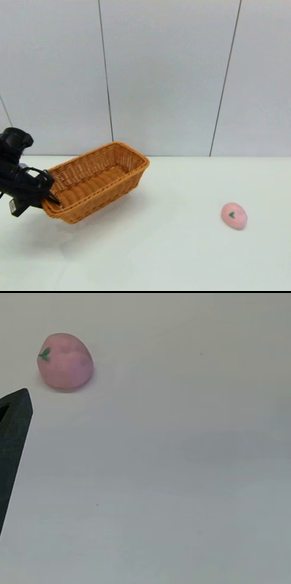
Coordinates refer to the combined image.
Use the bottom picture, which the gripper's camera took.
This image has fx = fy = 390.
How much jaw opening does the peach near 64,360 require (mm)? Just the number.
58
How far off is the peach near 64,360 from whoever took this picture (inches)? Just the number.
16.0
